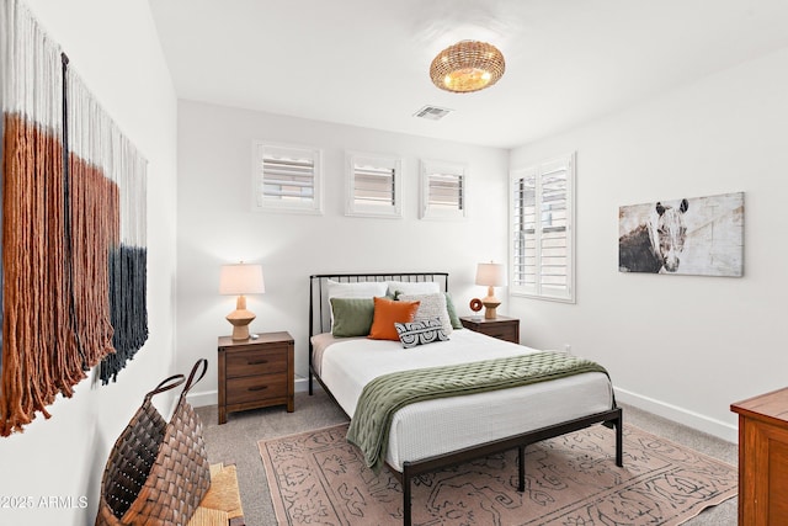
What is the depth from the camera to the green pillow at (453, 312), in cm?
402.3
